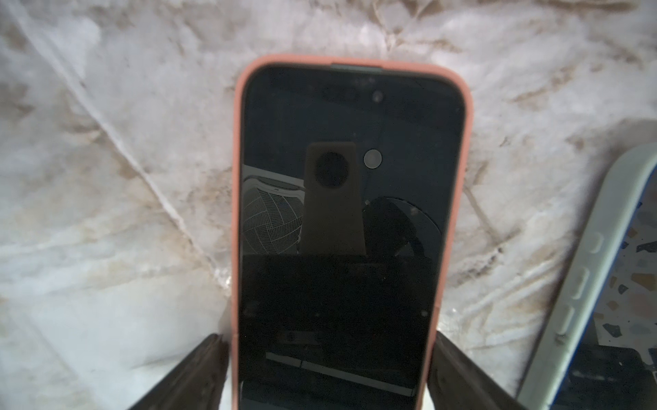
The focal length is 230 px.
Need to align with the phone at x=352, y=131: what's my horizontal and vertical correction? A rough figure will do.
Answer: Move the gripper 0.01m right and 0.08m up.
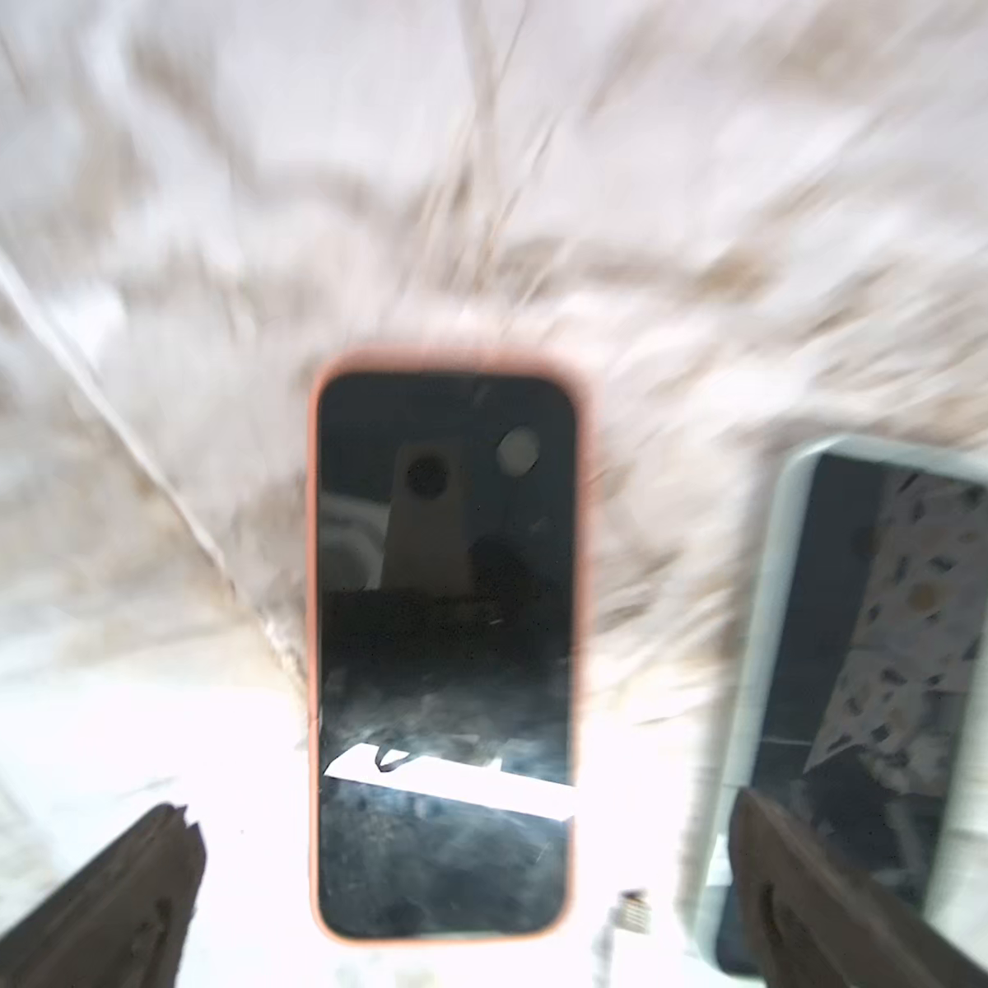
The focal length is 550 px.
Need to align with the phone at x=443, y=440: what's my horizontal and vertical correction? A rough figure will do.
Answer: Move the gripper 0.01m left and 0.04m up.
